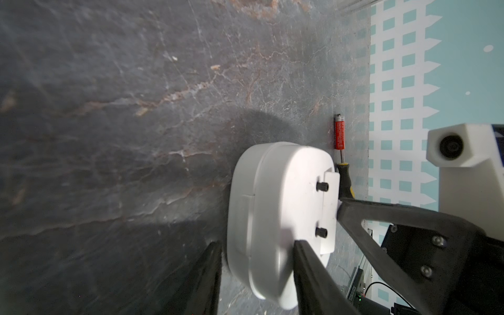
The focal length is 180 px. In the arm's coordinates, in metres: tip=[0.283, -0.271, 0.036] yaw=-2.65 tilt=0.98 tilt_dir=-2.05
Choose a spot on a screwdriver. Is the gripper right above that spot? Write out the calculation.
Screwdriver: at (344, 167)
Where the gripper would land: (254, 252)
Gap right in the image ≈ 0.231 m
Gap up in the image ≈ 0.031 m
Image right, in the arm's axes = (cos(yaw), sin(yaw)) = (cos(-2.65), sin(-2.65)) = (-0.882, -0.472)
Image up, in the arm's axes = (-sin(yaw), cos(yaw)) = (0.472, -0.882)
Move = gap right × image right + gap up × image up = 0.231 × (-0.882, -0.472) + 0.031 × (0.472, -0.882) = (-0.189, -0.136) m
New position = tip + move = (0.283, -0.271) + (-0.189, -0.136) = (0.094, -0.407) m
Length of the move = √((-0.189)² + (-0.136)²) = 0.233 m
Lined up (within 0.02 m)? 0.233 ≥ 0.02, so no
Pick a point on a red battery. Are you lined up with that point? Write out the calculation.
Red battery: at (338, 118)
Where the gripper would land: (254, 252)
Gap right in the image ≈ 0.214 m
Gap up in the image ≈ 0.102 m
Image right, in the arm's axes = (cos(yaw), sin(yaw)) = (cos(-2.65), sin(-2.65)) = (-0.882, -0.472)
Image up, in the arm's axes = (-sin(yaw), cos(yaw)) = (0.472, -0.882)
Move = gap right × image right + gap up × image up = 0.214 × (-0.882, -0.472) + 0.102 × (0.472, -0.882) = (-0.141, -0.191) m
New position = tip + move = (0.283, -0.271) + (-0.141, -0.191) = (0.142, -0.462) m
Length of the move = √((-0.141)² + (-0.191)²) = 0.237 m
Lined up (within 0.02 m)? 0.237 ≥ 0.02, so no
